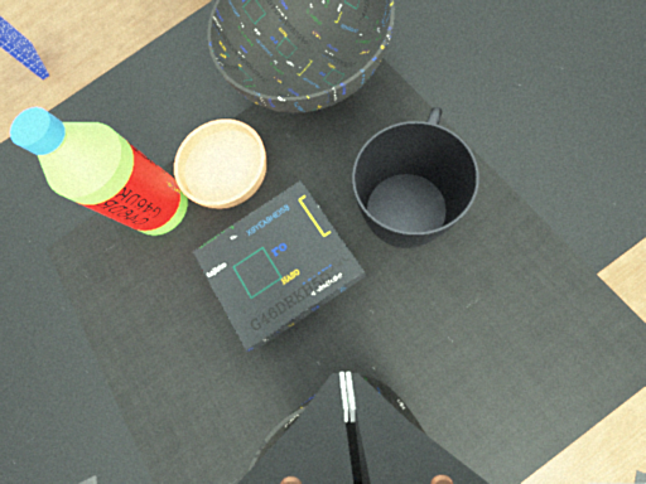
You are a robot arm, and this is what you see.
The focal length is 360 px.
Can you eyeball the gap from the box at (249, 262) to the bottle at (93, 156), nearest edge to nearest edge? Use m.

0.05 m

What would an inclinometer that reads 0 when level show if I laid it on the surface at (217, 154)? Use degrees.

0°

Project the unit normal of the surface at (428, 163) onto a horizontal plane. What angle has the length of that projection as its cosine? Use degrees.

8°

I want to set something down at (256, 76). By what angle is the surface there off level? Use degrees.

40°

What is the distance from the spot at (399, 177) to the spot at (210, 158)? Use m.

0.21 m

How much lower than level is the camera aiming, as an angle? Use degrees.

73°

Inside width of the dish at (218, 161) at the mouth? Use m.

0.09 m

